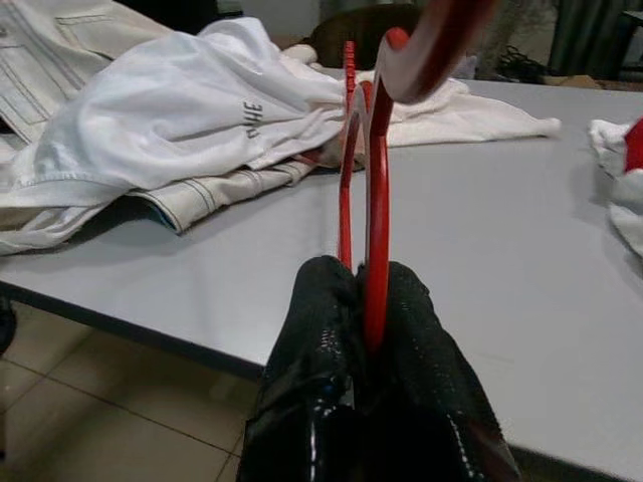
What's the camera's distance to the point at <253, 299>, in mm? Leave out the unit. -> 244
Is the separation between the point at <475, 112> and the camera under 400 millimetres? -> No
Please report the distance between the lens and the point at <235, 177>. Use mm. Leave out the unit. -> 325
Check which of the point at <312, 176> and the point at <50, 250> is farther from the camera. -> point at <312, 176>
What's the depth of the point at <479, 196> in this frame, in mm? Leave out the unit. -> 358
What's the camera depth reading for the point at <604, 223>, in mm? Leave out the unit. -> 318
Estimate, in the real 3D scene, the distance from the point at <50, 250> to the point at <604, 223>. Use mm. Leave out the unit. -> 418
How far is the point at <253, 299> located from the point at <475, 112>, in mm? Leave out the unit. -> 431
